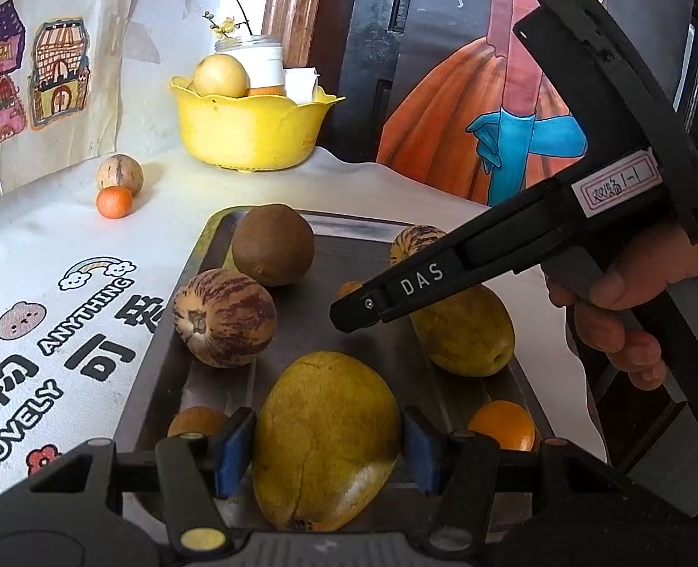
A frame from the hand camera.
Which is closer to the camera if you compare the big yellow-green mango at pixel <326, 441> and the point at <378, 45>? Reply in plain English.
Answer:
The closer one is the big yellow-green mango at pixel <326, 441>.
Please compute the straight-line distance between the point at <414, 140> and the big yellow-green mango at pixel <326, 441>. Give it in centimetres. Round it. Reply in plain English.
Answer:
Approximately 78 centimeters.
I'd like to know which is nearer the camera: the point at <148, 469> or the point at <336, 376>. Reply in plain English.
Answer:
It looks like the point at <148, 469> is nearer.
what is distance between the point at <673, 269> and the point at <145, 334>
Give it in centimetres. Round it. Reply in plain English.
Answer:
26 centimeters or so.
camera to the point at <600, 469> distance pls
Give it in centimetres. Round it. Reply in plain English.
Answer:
Estimated at 7 centimeters.
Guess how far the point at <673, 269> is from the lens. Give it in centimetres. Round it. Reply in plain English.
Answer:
It's 12 centimeters away.
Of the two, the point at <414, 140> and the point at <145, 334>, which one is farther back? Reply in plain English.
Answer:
It's the point at <414, 140>.
